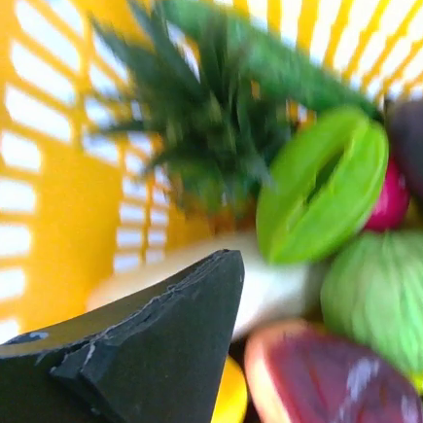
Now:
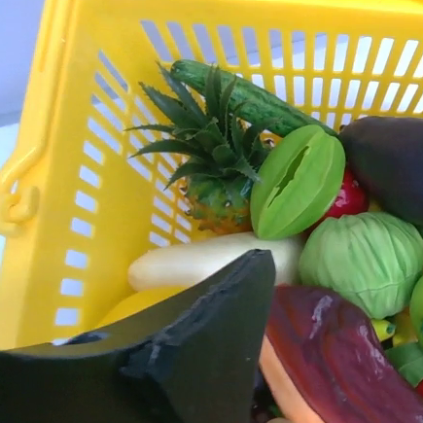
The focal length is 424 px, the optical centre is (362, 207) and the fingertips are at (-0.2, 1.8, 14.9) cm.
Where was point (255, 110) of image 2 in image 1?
[274, 77]
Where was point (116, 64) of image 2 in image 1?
out of view
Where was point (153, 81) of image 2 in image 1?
[114, 18]
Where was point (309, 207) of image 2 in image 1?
[343, 227]
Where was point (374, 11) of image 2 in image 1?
out of view
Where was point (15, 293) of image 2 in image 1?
out of view
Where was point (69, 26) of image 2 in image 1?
out of view
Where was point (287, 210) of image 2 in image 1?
[314, 230]
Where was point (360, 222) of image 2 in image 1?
[414, 256]
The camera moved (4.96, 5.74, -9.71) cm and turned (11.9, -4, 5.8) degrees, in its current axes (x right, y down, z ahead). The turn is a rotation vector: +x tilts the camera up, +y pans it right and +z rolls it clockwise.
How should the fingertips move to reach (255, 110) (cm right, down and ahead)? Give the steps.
In image 1: (274, 77)
Lens distortion: small
Corrected for the turn = (274, 77) rotated by (-11.9, 4, -5.8) degrees = (300, 177)
Disparity in y = 177 - 110 = 67 px
Pixels from centre = 177 - 207 = -30 px
Depth = (focal length * move down - pixels from centre * move ahead) / disparity = (424 * 5.74 - (-30) * (-9.71)) / 67 = (2433.76 - 291.3) / 67 = 2142.46 / 67 = 32.0 cm
Right of the camera = (x - centre x) * depth / focal length = (255 - 362) * 32.0 / 424 = -8.1 cm
Down from the camera = (y - centre y) * depth / focal length = (110 - 207) * 32.0 / 424 = -7.3 cm
Offset = (right, down, depth) - fingertips = (-8.1, -7.3, 32.0) - (-0.2, 1.8, 14.9) = (-7.9, -9.1, 17.1) cm
Would closing now pinch that exact spot? no
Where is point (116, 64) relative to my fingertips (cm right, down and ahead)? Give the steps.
In image 1: out of view, so can't triangulate
Estimated depth: about 27.3 cm
Right of the camera: about -16.1 cm
Down from the camera: about -9.3 cm
Offset = (right, down, depth) - fingertips = (-16.1, -9.3, 27.3) - (-0.2, 1.8, 14.9) = (-15.9, -11.1, 12.4) cm
Would closing now pinch that exact spot? no
